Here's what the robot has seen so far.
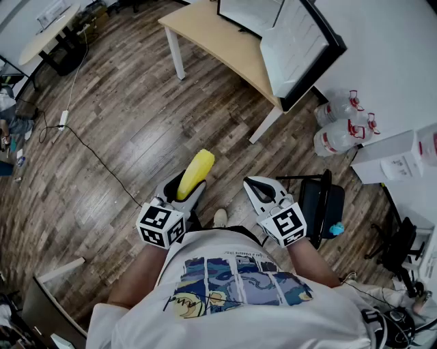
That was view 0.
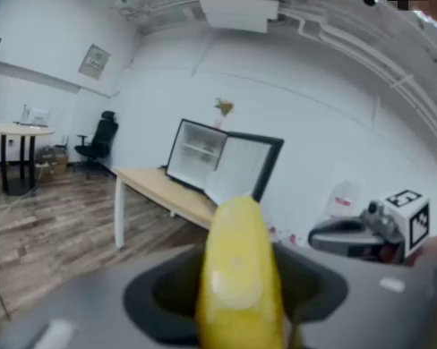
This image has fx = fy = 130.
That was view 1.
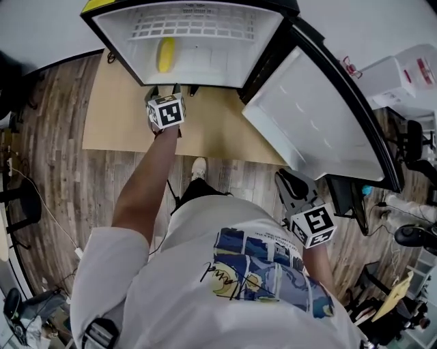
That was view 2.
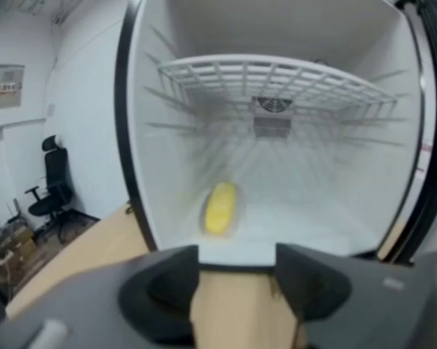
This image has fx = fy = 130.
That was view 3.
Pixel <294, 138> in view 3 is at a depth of 1 ft.
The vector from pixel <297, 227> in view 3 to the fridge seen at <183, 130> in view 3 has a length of 1 ft.
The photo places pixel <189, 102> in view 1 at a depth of 6 ft.
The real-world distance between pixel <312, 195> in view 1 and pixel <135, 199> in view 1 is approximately 8 ft.
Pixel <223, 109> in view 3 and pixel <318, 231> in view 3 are 1 ft apart.
